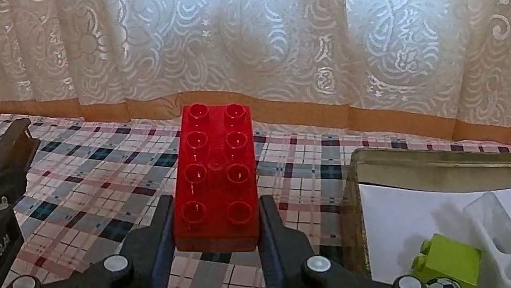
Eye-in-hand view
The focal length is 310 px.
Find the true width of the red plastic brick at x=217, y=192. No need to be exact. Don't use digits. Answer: Three centimetres
